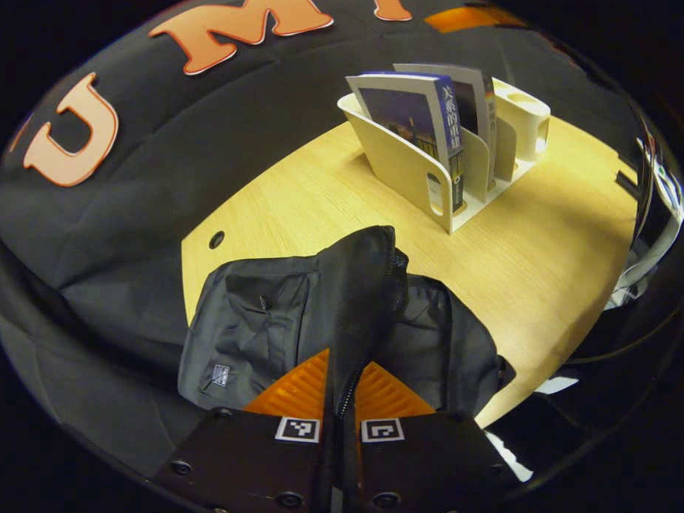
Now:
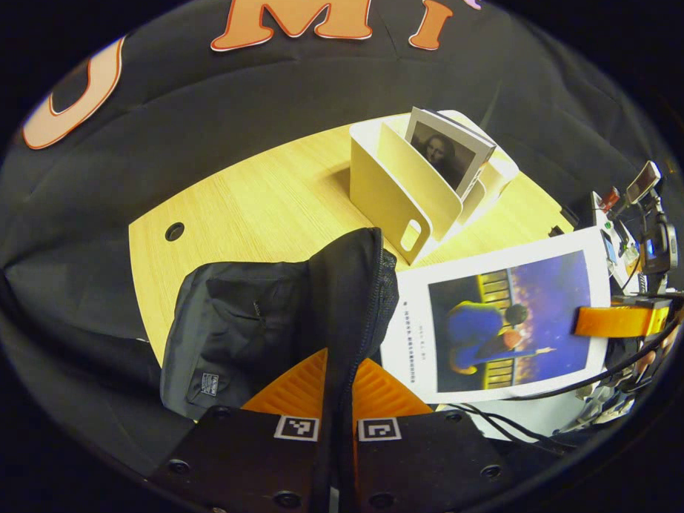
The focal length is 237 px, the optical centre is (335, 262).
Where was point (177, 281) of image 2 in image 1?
hidden
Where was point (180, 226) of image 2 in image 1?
[221, 234]
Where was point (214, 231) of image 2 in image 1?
[248, 233]
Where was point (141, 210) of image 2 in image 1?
[189, 226]
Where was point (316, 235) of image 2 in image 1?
[340, 218]
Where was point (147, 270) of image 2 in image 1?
[195, 277]
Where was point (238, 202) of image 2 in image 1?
[270, 202]
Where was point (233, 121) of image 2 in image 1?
[246, 130]
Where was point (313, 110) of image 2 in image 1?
[322, 101]
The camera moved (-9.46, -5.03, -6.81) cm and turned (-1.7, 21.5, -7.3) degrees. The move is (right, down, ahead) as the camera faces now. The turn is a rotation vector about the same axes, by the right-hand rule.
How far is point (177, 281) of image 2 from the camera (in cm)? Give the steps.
In image 1: hidden, so can't triangulate
Estimated depth: about 42.8 cm
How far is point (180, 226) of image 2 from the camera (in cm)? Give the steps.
In image 1: (221, 234)
Lens distortion: too large to triangulate
Estimated depth: about 49.9 cm
